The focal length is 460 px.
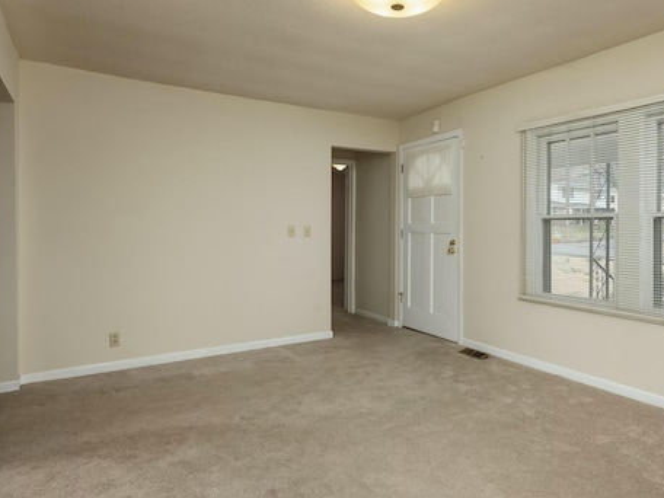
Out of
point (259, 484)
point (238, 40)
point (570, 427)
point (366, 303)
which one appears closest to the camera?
point (259, 484)

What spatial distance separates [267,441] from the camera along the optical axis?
263 centimetres

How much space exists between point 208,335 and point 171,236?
0.96 meters

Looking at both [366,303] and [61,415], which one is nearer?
[61,415]

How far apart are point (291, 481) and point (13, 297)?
263 cm

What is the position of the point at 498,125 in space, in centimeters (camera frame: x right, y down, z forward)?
(149, -110, 394)

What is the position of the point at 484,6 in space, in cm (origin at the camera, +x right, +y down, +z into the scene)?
(86, -138, 248)

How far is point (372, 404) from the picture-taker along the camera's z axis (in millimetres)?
3100

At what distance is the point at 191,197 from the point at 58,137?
1057 millimetres

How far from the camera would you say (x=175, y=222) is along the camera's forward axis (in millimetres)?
4228

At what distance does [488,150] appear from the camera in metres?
4.06

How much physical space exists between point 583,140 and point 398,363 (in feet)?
7.69

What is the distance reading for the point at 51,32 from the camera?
313cm

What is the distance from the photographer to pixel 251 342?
180 inches

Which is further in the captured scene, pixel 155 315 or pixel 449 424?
pixel 155 315

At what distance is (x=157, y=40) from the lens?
3.15 metres

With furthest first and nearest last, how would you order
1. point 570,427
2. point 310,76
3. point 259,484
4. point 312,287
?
point 312,287 > point 310,76 > point 570,427 > point 259,484

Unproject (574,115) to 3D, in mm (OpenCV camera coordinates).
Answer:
(1819, -999, 3242)

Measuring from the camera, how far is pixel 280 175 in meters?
4.64

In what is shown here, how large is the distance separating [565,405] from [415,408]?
991 millimetres

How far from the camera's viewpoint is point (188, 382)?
3679 millimetres

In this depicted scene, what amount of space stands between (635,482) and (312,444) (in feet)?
5.22

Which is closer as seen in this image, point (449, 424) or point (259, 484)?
point (259, 484)
